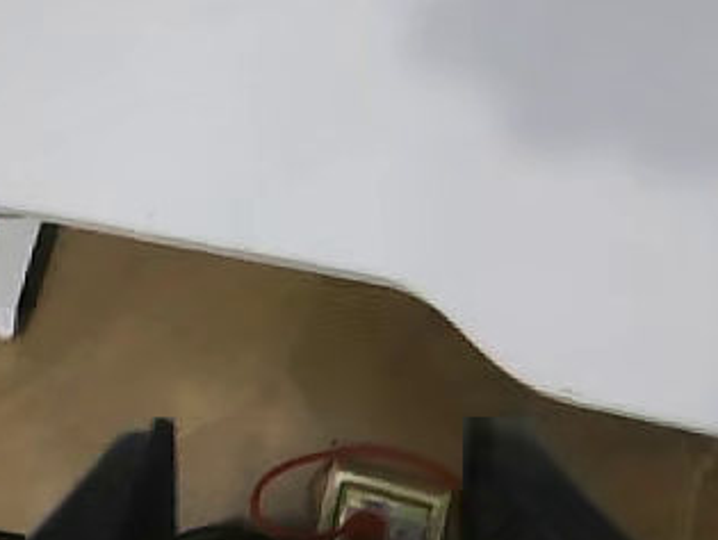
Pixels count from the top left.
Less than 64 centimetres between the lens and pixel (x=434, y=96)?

yes

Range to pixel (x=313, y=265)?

Estimated at 35.9 centimetres.

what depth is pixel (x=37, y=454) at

Close to 122.5 centimetres.

